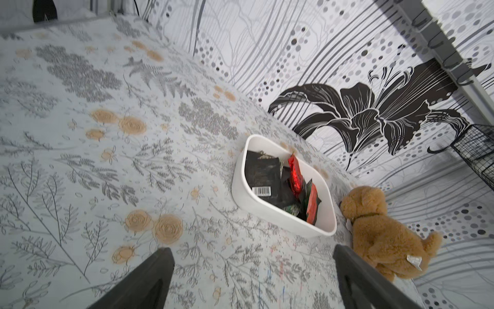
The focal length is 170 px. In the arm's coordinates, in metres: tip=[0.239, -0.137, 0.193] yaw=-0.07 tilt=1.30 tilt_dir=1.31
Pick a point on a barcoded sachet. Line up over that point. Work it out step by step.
Barcoded sachet: at (262, 184)
Spot straight below the gripper: (161, 297)
Error right in the image ≈ 0.122 m
Error up in the image ≈ 0.171 m
Image right, in the arm's axes = (cos(yaw), sin(yaw)) = (cos(-0.07), sin(-0.07)) = (0.998, -0.070)
Image up, in the arm's axes = (-sin(yaw), cos(yaw)) = (0.070, 0.998)
Move = error right × image right + error up × image up = 0.122 × (0.998, -0.070) + 0.171 × (0.070, 0.998) = (0.134, 0.162) m
Target = tip + move = (0.239, -0.137) + (0.134, 0.162) = (0.373, 0.025) m
Distance to move = √(0.134² + 0.162²) = 0.210 m
Lined up to begin with (within 0.02 m)? 0.210 ≥ 0.02, so no
